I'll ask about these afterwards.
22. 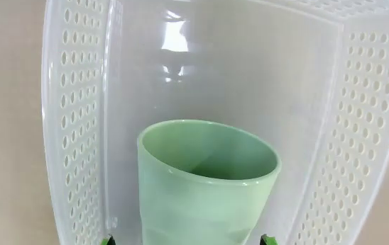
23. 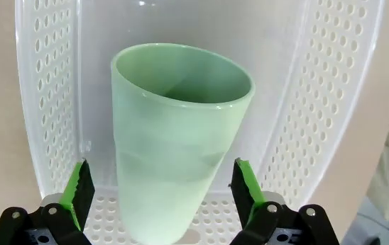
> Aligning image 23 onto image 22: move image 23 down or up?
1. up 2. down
2
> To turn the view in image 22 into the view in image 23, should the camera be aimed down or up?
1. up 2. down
2
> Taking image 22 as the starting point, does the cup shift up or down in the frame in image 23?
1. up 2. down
1
